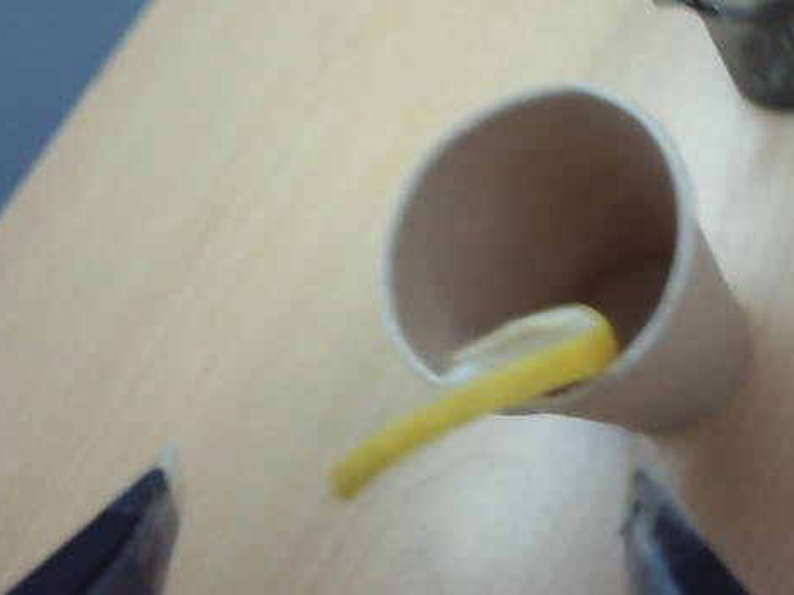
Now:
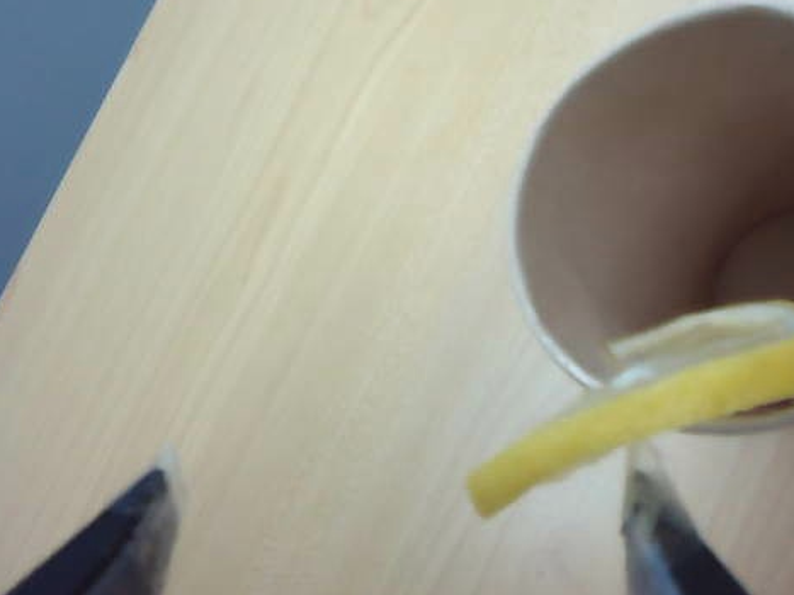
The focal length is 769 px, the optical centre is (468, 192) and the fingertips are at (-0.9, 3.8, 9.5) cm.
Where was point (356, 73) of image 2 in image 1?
[303, 114]
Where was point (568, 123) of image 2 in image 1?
[439, 173]
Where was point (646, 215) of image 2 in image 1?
[511, 257]
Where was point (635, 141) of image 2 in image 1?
[497, 193]
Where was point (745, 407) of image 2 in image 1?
[539, 391]
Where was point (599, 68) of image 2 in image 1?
[466, 130]
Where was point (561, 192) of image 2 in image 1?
[432, 230]
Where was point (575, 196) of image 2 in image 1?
[443, 234]
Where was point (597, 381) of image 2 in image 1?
[439, 379]
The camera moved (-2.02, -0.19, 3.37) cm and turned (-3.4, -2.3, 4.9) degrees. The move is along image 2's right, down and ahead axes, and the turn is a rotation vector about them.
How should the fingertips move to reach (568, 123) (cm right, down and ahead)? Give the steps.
Same point in image 1: (439, 173)
Lens distortion: small
Without the rotation = (439, 173) rotated by (3.4, 2.3, -4.9) degrees = (466, 129)
Disparity in x = 466 - 568 = -102 px
Pixels from centre = 466 - 468 = -2 px
Depth = (focal length * move right - pixels from centre * move ahead) / disparity = (769 * (-2.02) - (-2) * 3.37) / (-102) = (-1553.38 - (-6.74)) / (-102) = -1546.64 / (-102) = 15.2 cm
Right of the camera = (x - centre x) * depth / focal length = (568 - 468) * 15.2 / 769 = 2.0 cm
Down from the camera = (y - centre y) * depth / focal length = (123 - 192) * 15.2 / 769 = -1.4 cm
From the fingertips = (right, down, depth) - fingertips = (2.0, -1.4, 15.2) - (-0.9, 3.8, 9.5) = (2.9, -5.2, 5.7) cm
Between the fingers? no
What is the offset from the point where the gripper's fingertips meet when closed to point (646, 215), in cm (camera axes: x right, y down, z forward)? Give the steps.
Same point in image 1: (511, 257)
Lens distortion: small
Without the rotation = (511, 257) rotated by (3.4, 2.3, -4.9) degrees = (545, 206)
Disparity in x = 545 - 646 = -101 px
Pixels from centre = 545 - 468 = 77 px
Depth = (focal length * move right - pixels from centre * move ahead) / disparity = (769 * (-2.02) - 77 * 3.37) / (-101) = (-1553.38 - 259.49) / (-101) = -1812.87 / (-101) = 17.9 cm
Right of the camera = (x - centre x) * depth / focal length = (646 - 468) * 17.9 / 769 = 4.1 cm
Down from the camera = (y - centre y) * depth / focal length = (215 - 192) * 17.9 / 769 = 0.5 cm
From the fingertips = (right, down, depth) - fingertips = (4.1, 0.5, 17.9) - (-0.9, 3.8, 9.5) = (5.0, -3.3, 8.4) cm
Between the fingers? no
